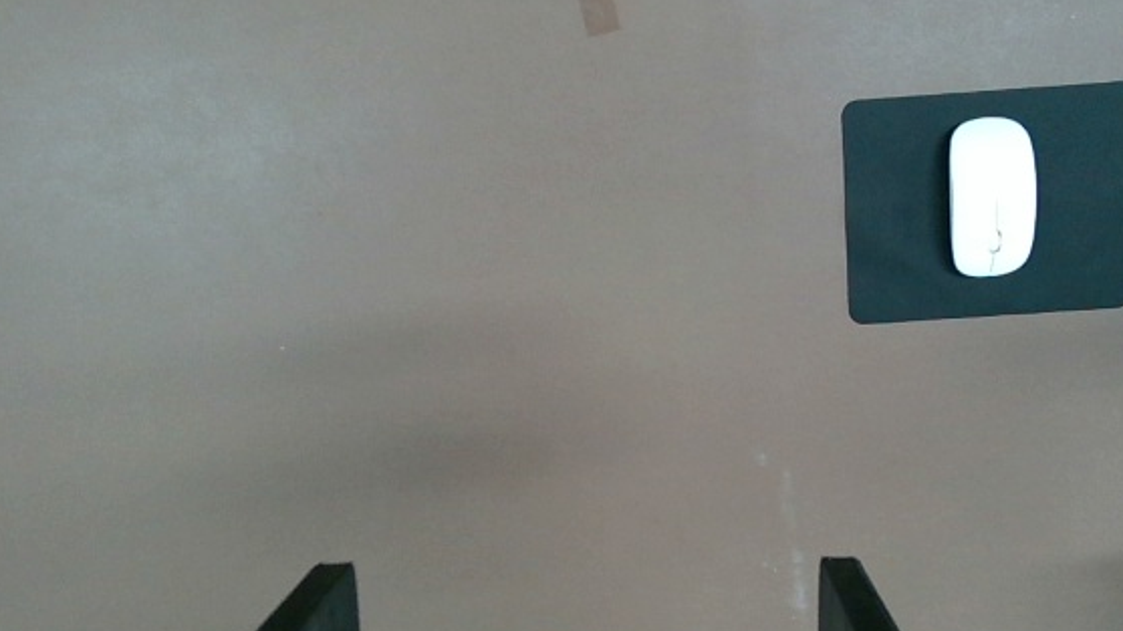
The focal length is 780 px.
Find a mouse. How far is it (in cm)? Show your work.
Pixel: (992, 196)
Endpoints: (992, 117), (992, 275)
Apparent size = 275 - 117 = 158 px
Actual size: about 11.0 cm
Depth = focal length * actual size / apparent size = 780 * 11.0 / 158 = 54.3 cm
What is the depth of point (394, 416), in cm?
60.2
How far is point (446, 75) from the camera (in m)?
0.56
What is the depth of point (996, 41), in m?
0.54
